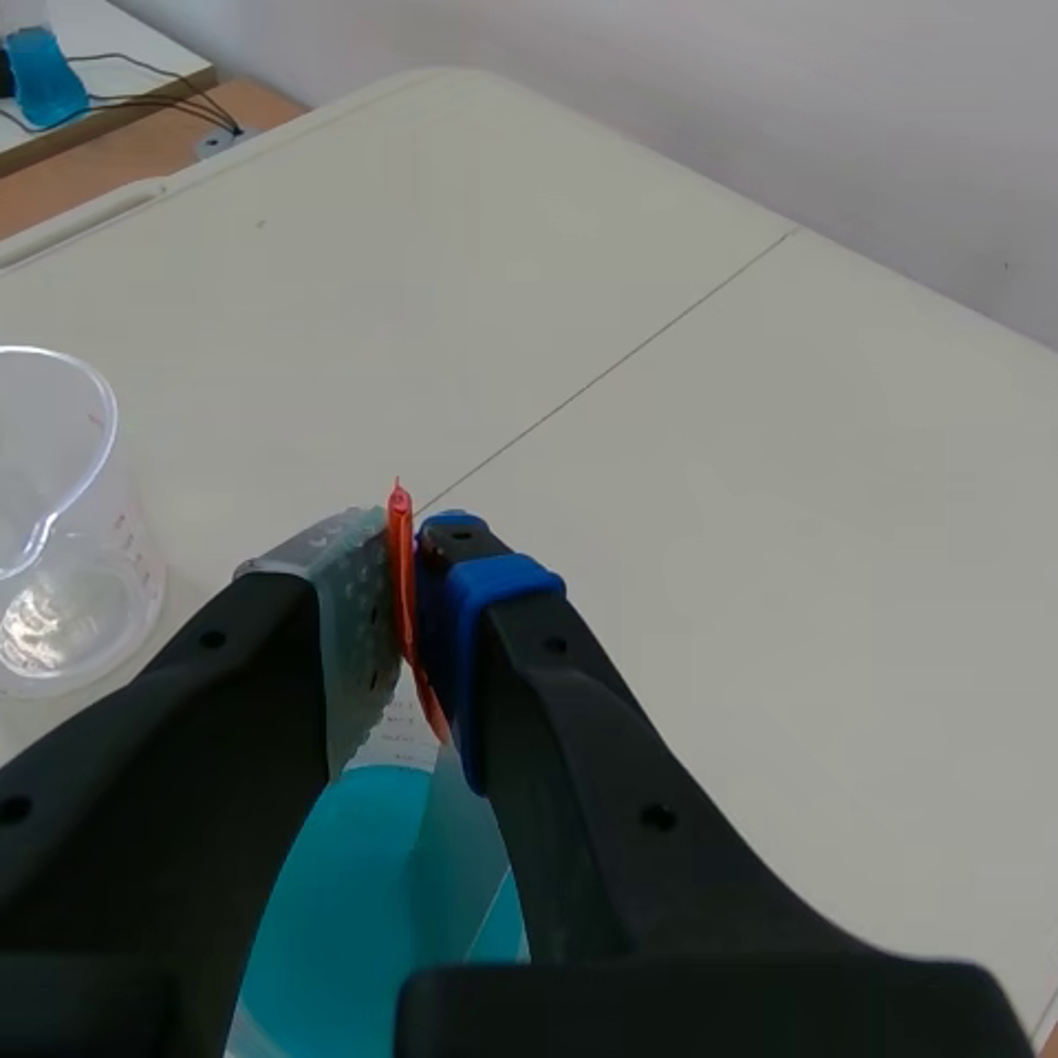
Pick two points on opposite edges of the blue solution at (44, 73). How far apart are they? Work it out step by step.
True size ~ 5.9 cm
Edge pixels: (15, 88), (66, 62)
Size in pixels = sqrt((66 - 15)**2 + (88 - 62)**2) = 57 px
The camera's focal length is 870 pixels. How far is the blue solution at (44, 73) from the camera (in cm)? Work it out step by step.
Depth = focal length * true size / size in pixels = 870 * 5.9 / 57 = 90.1 cm
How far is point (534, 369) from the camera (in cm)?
39.5
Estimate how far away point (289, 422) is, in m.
0.376
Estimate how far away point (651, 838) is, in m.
0.063
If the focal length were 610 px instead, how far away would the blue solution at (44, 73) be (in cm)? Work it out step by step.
Depth = focal length * true size / size in pixels = 610 * 5.9 / 57 = 63.1 cm
